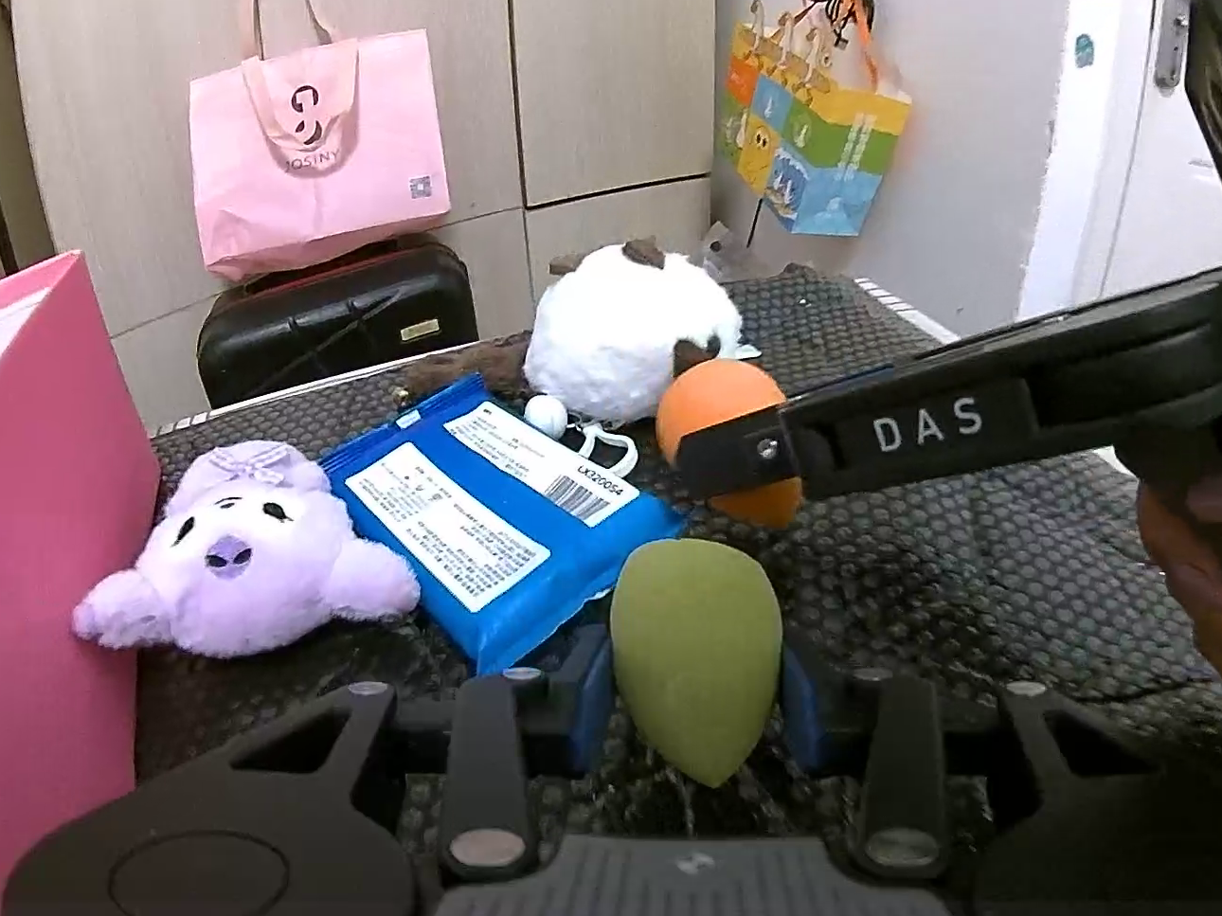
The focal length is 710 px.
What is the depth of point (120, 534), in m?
0.19
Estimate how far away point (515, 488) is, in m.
0.23
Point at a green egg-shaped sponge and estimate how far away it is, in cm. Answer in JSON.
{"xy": [693, 646], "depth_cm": 13.9}
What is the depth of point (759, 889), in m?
0.05
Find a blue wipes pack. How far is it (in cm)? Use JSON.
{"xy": [493, 523], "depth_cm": 22.2}
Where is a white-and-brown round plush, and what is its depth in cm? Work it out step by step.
Location: (630, 348)
Opposite edges: (535, 391), (708, 274)
Apparent span = sqrt((708 - 535)^2 + (391 - 274)^2) = 209 px
Actual span ≈ 8.2 cm
Distance = focal length * actual span / apparent span = 710 * 8.2 / 209 = 27.9 cm
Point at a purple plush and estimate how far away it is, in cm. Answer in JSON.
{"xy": [242, 551], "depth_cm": 17.8}
